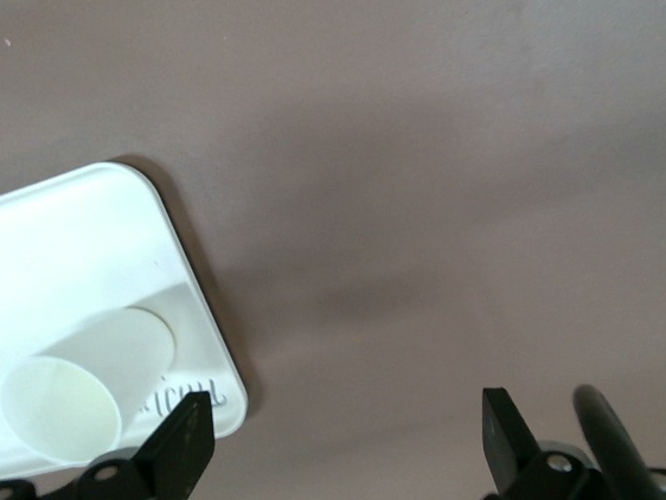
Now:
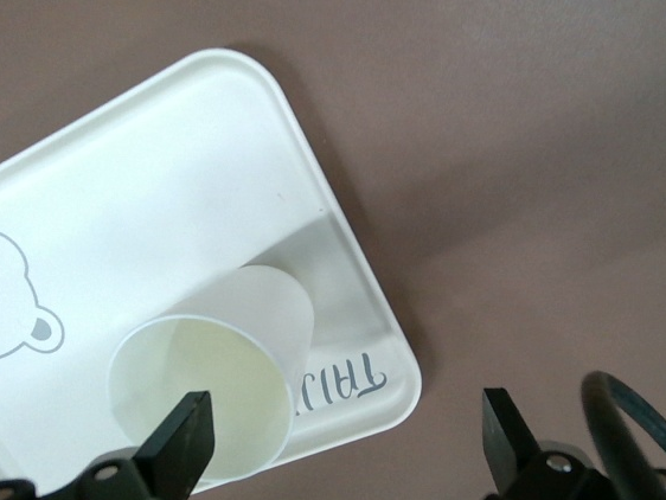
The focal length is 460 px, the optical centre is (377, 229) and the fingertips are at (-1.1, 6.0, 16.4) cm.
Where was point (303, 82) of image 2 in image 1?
[177, 188]
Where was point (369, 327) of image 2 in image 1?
[214, 362]
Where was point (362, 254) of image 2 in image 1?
[209, 313]
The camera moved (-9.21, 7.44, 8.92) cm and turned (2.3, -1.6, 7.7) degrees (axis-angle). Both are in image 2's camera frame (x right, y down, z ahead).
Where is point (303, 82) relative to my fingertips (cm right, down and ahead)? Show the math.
In image 1: (177, 188)
Lens distortion: small
Corrected for the turn = (177, 188) rotated by (-2.3, 1.6, -7.7) degrees = (190, 233)
Shift in y = 233 - 82 = 151 px
Pixels from centre = 233 - 229 = 4 px
Depth = (focal length × move down - pixels from centre × move ahead) / shift = (460 × 7.44 - 4 × 8.92) / 151 = (3422.4 - 35.68) / 151 = 3386.72 / 151 = 22.4 cm
Right of the camera = (x - centre x) × depth / focal length = (303 - 377) × 22.4 / 460 = -3.6 cm
Down from the camera = (y - centre y) × depth / focal length = (82 - 229) × 22.4 / 460 = -7.2 cm
Offset = (right, down, depth) - fingertips = (-3.6, -7.2, 22.4) - (-1.1, 6.0, 16.4) = (-2.5, -13.2, 6.0) cm
Would the fingertips close on that exact spot? no
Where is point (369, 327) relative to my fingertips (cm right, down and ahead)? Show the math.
In image 1: (214, 362)
Lens distortion: small
Corrected for the turn = (214, 362) rotated by (-2.3, 1.6, -7.7) degrees = (247, 401)
Shift in x = 247 - 369 = -122 px
Pixels from centre = 247 - 377 = -130 px
Depth = (focal length × move right - pixels from centre × move ahead) / shift = (460 × (-9.21) - (-130) × 8.92) / (-122) = (-4236.6 - (-1159.6)) / (-122) = -3077 / (-122) = 25.2 cm
Right of the camera = (x - centre x) × depth / focal length = (369 - 377) × 25.2 / 460 = -0.4 cm
Down from the camera = (y - centre y) × depth / focal length = (327 - 229) × 25.2 / 460 = 5.4 cm
Offset = (right, down, depth) - fingertips = (-0.4, 5.4, 25.2) - (-1.1, 6.0, 16.4) = (0.7, -0.6, 8.8) cm
Would the fingertips close on that exact spot? no
